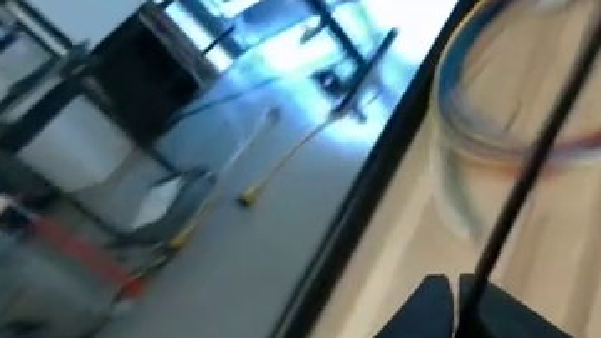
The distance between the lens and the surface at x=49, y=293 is 3.239 meters.
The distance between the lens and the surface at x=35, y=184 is 3.383 meters.
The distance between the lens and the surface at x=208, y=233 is 2.918 meters.
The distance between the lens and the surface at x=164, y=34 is 4.329 meters.
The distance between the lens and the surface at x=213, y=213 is 3.079 meters.
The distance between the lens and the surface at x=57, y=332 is 3.205 meters.
